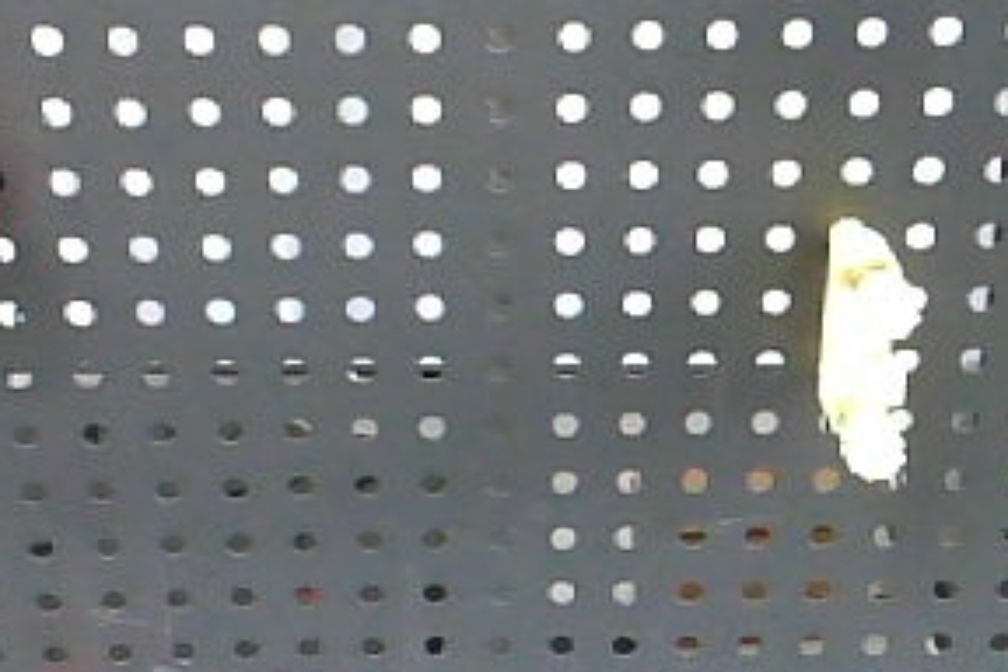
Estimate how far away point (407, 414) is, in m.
0.404
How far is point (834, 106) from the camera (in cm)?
37.1
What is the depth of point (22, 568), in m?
0.418
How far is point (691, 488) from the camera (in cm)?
41.4
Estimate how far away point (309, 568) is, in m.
0.422
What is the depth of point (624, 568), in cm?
42.4
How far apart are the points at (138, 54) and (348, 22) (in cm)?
4.5
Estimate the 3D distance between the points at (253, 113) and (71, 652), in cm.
15.0
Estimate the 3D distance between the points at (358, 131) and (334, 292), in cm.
3.9
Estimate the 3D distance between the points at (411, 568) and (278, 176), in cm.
10.6
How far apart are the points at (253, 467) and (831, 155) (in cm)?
15.1
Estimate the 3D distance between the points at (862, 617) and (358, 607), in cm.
12.6
